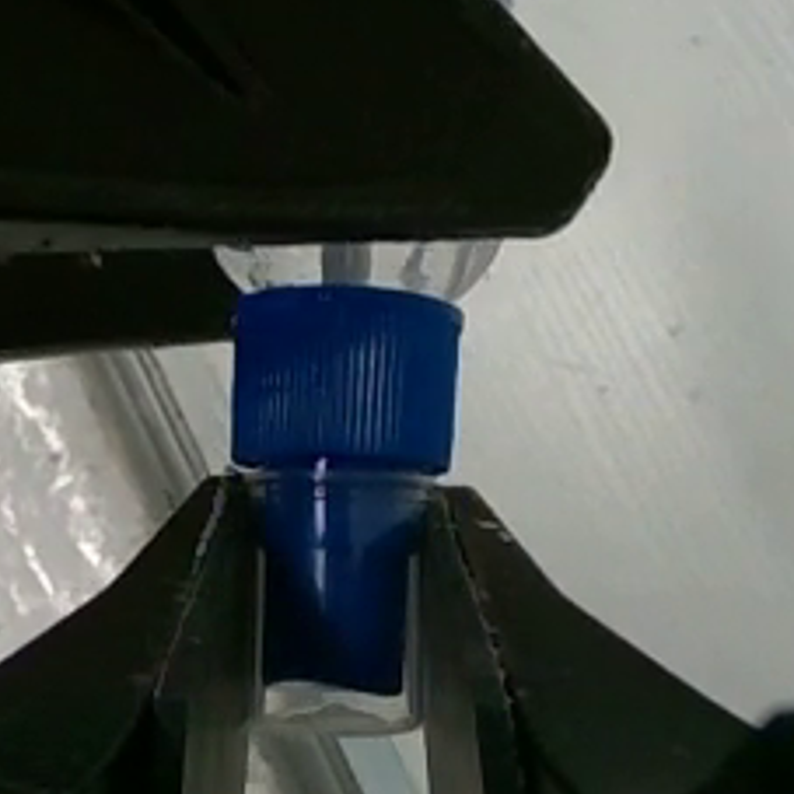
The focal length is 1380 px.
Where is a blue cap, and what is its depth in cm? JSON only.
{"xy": [344, 372], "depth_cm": 12.8}
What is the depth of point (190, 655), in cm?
9.5
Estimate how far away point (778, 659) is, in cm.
35.5
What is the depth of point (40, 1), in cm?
10.3
